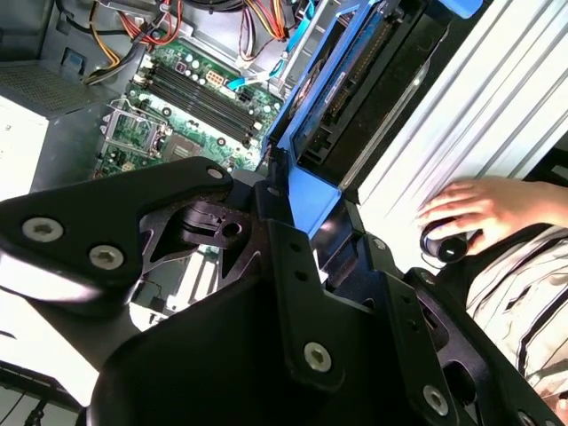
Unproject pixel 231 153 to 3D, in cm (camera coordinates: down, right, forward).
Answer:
(-7.4, -6.6, 45.2)

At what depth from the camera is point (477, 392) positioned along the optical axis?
8.8 centimetres

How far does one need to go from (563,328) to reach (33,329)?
0.825m

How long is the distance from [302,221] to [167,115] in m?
0.350

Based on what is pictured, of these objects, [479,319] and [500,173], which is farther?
[479,319]

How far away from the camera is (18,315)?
0.063m

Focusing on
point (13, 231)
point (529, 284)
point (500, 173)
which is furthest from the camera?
point (529, 284)

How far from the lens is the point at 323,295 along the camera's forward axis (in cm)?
8.1

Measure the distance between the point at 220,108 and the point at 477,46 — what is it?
0.317m

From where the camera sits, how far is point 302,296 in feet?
0.252

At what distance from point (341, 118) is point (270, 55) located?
0.313 m

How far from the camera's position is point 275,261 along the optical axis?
83 millimetres

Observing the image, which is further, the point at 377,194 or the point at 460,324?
the point at 377,194

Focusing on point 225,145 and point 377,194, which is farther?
point 377,194

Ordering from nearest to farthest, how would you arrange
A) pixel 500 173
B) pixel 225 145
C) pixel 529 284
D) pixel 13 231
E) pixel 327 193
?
pixel 13 231, pixel 327 193, pixel 225 145, pixel 500 173, pixel 529 284

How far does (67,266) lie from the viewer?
0.200 feet

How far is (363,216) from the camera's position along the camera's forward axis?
0.512 m

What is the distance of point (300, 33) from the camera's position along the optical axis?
1.103 feet

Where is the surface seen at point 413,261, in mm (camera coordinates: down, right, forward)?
(78, 203, 546)

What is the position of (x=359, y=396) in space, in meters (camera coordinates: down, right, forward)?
(0.036, 0.015, 0.068)

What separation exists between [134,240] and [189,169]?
3.6 centimetres

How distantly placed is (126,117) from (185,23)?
13.1 centimetres

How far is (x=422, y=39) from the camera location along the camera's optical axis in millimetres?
123
